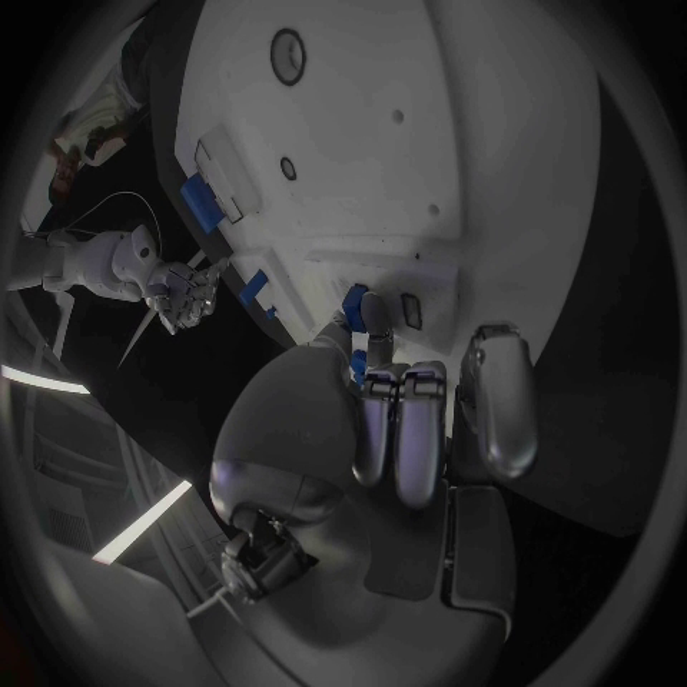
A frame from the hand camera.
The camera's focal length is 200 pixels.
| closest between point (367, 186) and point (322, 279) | point (367, 186) |
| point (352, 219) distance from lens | 9 cm |
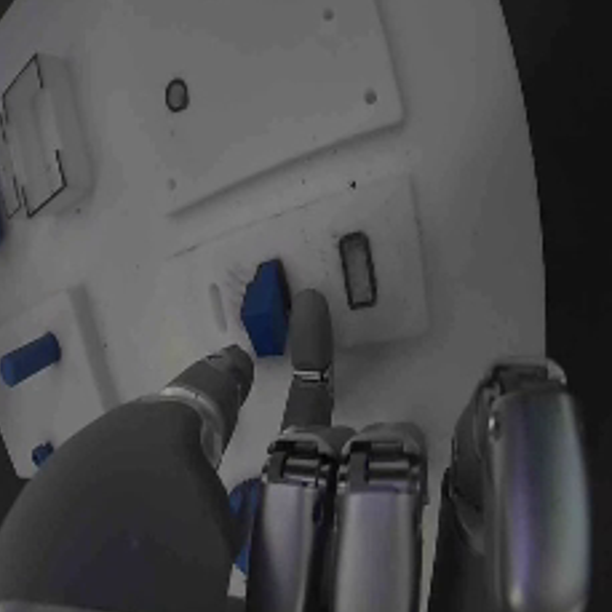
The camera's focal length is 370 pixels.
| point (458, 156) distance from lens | 14 cm |
